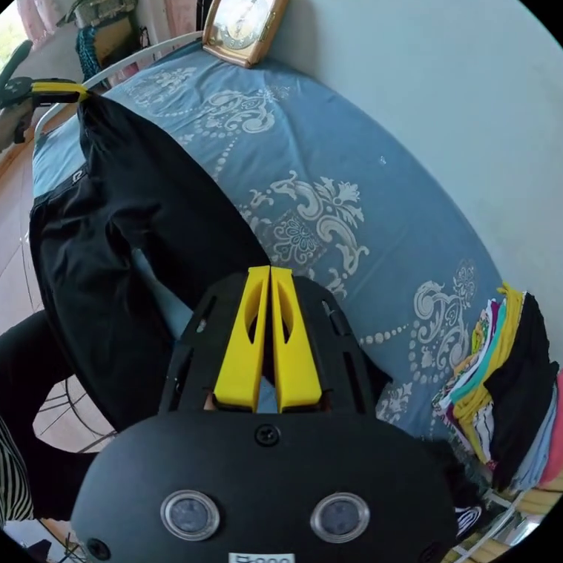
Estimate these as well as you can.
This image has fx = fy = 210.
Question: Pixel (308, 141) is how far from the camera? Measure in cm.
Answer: Roughly 43.4 centimetres from the viewpoint.

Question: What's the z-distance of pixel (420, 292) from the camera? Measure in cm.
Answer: Close to 39.4 centimetres.

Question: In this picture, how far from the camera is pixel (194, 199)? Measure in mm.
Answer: Close to 359 millimetres.

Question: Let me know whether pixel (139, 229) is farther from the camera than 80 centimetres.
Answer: No

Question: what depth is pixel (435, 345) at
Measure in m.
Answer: About 0.377 metres.

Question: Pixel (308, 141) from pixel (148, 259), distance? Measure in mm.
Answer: Somewhere around 443 millimetres.

